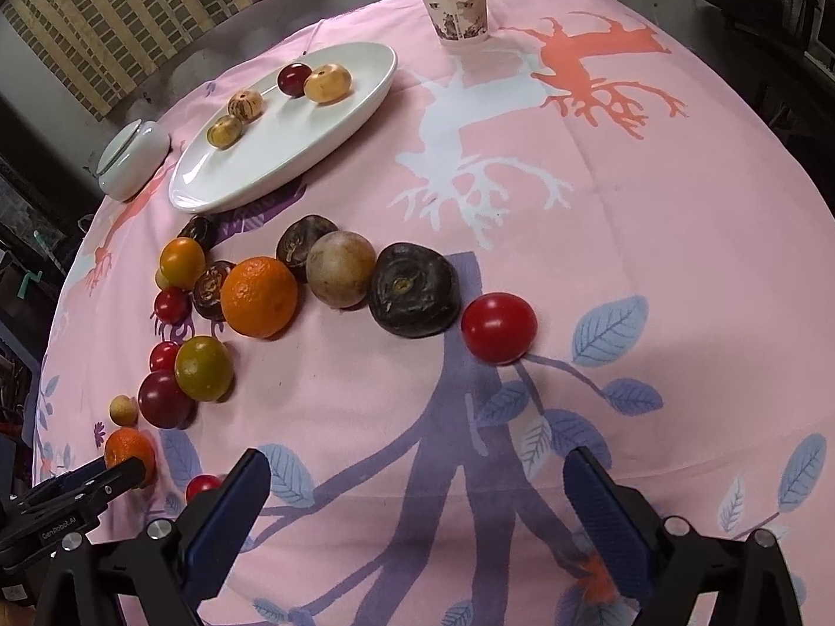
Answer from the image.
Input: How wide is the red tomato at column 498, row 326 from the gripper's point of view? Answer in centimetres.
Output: 3.3 centimetres
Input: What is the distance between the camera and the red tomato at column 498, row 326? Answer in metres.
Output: 0.148 metres
